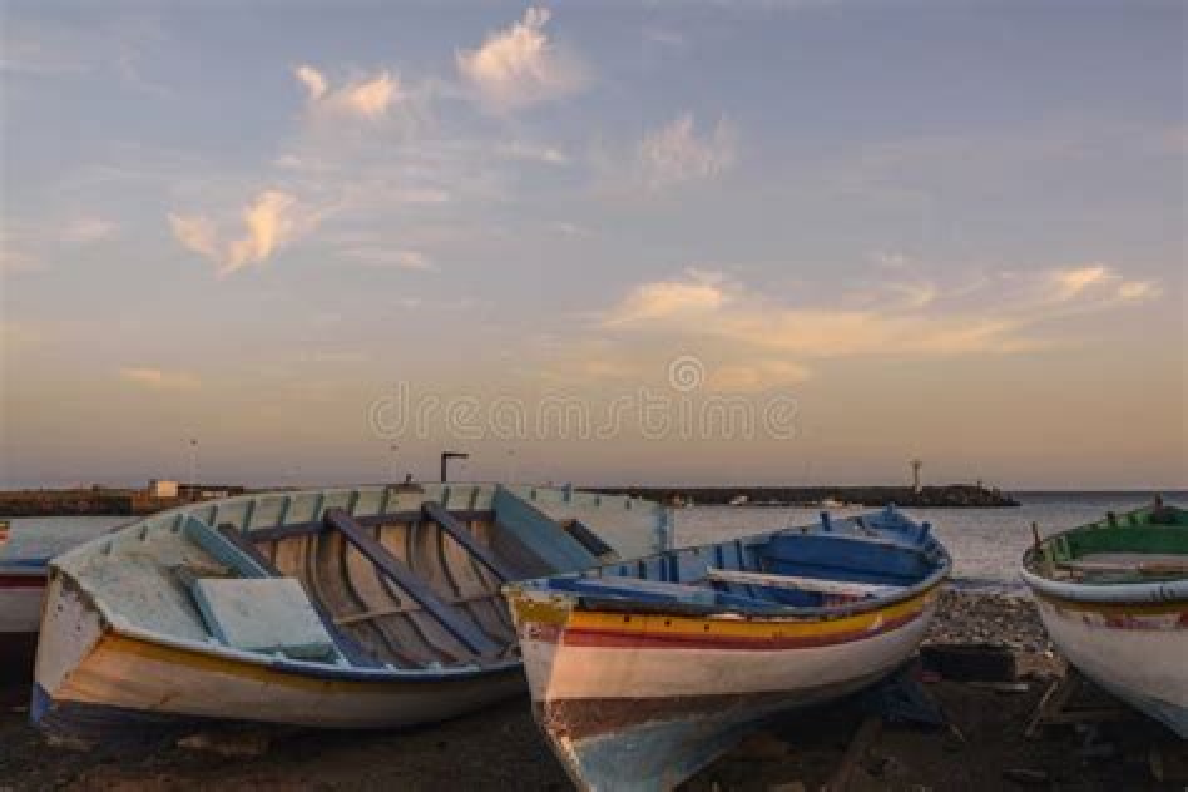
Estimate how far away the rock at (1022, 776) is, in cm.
882.0
